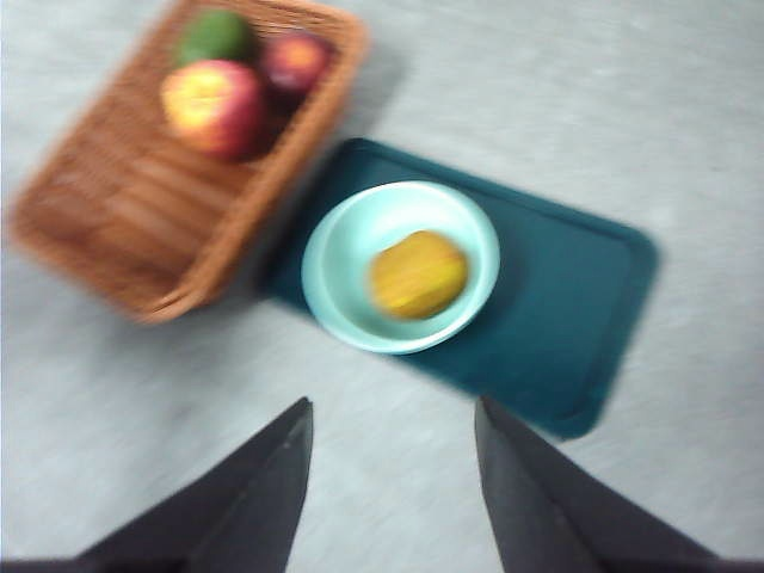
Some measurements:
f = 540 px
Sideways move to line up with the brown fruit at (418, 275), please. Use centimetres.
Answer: 1.7 cm right.
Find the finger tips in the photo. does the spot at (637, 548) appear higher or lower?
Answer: Lower.
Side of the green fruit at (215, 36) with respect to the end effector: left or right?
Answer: Left.
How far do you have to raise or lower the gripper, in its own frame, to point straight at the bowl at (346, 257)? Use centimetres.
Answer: 4.8 cm down.
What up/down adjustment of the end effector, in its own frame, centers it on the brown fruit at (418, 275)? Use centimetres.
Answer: 4.9 cm down.
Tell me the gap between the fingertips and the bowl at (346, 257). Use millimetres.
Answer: Around 267 mm.
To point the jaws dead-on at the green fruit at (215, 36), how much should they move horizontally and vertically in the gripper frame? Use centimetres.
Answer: 14.3 cm left, 10.1 cm up.
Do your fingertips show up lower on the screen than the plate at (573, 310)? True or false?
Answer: True.
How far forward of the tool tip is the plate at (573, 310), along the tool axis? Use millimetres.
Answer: Around 236 mm.
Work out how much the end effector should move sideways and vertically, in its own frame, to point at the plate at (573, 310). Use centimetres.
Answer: 12.5 cm right, 8.0 cm down.
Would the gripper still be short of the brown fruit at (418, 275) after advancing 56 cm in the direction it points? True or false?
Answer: False.
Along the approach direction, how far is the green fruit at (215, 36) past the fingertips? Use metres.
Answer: Around 0.380 m.
